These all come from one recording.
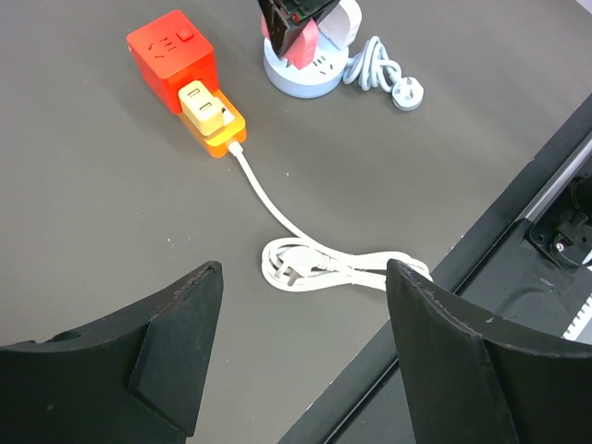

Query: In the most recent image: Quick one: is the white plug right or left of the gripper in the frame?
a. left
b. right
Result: b
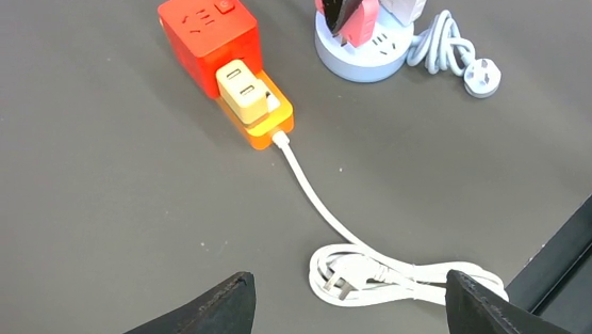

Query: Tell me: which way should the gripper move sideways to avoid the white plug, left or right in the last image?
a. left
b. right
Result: a
